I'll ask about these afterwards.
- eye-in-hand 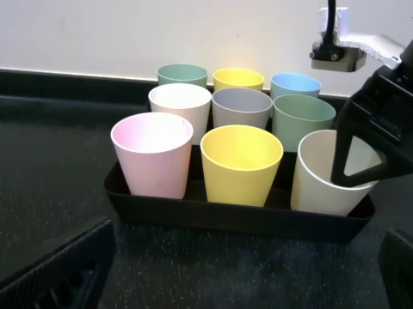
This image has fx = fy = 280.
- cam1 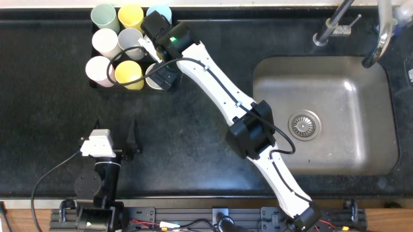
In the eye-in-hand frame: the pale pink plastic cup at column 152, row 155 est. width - 0.068 metres
